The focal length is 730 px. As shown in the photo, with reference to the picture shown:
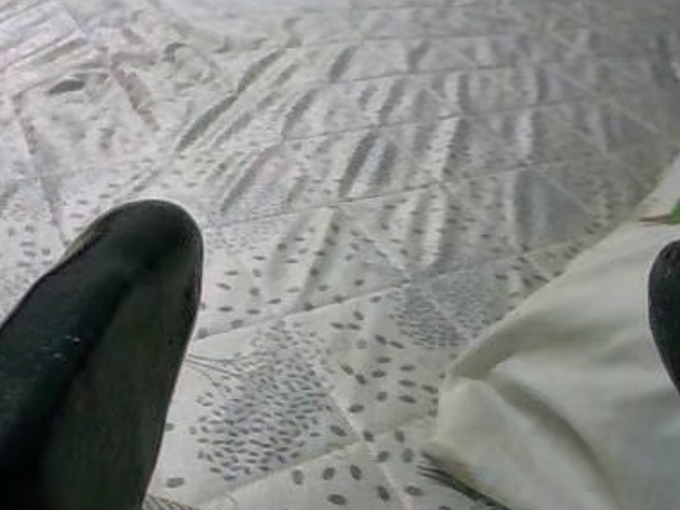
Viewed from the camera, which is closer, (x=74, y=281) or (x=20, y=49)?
(x=74, y=281)

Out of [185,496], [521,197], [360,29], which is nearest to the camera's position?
[185,496]

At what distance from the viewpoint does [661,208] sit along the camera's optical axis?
407 millimetres

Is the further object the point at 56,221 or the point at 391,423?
the point at 56,221

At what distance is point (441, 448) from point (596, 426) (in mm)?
77

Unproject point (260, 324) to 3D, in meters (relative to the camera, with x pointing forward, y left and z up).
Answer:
(0.443, 0.047, -0.041)

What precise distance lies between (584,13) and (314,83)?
511 millimetres

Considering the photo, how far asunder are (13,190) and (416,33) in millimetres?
513

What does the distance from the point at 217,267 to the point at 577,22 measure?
2.378 feet

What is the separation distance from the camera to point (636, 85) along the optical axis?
81.8 centimetres

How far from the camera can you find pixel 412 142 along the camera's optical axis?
646mm

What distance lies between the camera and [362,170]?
1.957ft

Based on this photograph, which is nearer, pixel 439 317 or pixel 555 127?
pixel 439 317

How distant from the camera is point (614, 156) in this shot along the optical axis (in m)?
0.675

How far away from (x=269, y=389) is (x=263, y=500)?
67 millimetres

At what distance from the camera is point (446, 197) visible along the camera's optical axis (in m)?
0.580

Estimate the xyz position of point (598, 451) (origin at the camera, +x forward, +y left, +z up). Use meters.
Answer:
(0.349, -0.124, -0.095)

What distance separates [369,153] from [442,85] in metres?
0.179

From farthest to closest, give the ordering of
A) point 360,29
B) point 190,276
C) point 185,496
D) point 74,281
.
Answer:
point 360,29 → point 185,496 → point 190,276 → point 74,281

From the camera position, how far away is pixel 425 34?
0.861m

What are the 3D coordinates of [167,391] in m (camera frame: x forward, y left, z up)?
(0.096, 0.022, -0.017)

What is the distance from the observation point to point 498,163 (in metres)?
0.633

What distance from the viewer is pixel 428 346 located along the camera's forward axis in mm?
445
